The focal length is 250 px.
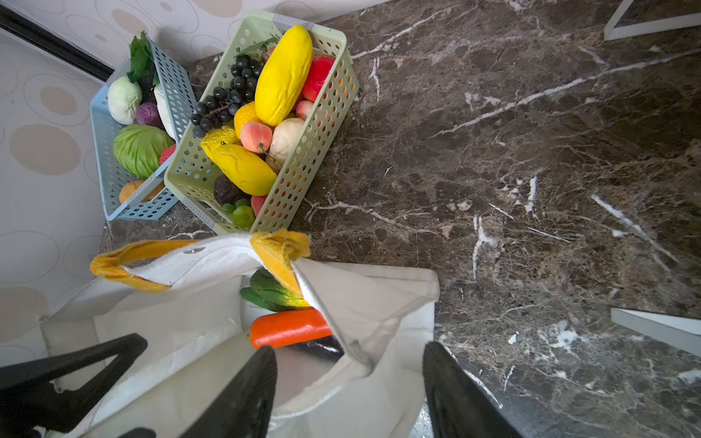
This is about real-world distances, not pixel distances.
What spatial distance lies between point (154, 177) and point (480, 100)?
1.686 ft

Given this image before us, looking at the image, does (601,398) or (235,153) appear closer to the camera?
(601,398)

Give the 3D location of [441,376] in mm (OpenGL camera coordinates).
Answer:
(28, -46, -76)

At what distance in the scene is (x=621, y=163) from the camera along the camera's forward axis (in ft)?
0.83

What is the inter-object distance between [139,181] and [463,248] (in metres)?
0.58

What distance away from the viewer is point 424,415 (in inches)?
11.24

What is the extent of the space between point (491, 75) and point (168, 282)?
16.26 inches

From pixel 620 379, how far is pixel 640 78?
288 mm

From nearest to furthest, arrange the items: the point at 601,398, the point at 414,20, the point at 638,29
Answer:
the point at 601,398 → the point at 638,29 → the point at 414,20

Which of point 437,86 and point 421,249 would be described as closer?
point 421,249

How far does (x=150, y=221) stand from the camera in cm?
53.3

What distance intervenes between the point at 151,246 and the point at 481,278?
0.35 m

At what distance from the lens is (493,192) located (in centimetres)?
29.5

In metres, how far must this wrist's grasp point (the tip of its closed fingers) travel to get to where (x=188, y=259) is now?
0.15

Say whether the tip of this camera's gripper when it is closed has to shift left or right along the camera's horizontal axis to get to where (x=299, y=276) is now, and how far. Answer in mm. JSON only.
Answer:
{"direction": "left", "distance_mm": 27}

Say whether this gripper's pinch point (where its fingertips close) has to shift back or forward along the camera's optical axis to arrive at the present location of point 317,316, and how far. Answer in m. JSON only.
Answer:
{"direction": "forward", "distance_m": 0.199}

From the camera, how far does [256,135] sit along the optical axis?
334 millimetres

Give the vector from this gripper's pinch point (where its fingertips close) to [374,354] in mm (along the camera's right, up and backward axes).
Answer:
(12, -8, -17)

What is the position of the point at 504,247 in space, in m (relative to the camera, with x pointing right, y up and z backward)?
(0.177, -0.033, -0.283)

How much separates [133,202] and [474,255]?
553 millimetres

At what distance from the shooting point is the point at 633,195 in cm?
24.7

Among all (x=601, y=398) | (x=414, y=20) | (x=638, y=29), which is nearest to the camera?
(x=601, y=398)

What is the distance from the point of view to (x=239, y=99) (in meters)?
0.39

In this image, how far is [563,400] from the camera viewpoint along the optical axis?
0.803 ft

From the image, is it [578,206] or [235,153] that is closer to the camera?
[578,206]

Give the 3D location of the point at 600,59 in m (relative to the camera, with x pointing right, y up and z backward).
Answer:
(0.281, 0.166, -0.275)

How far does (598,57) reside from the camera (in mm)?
276
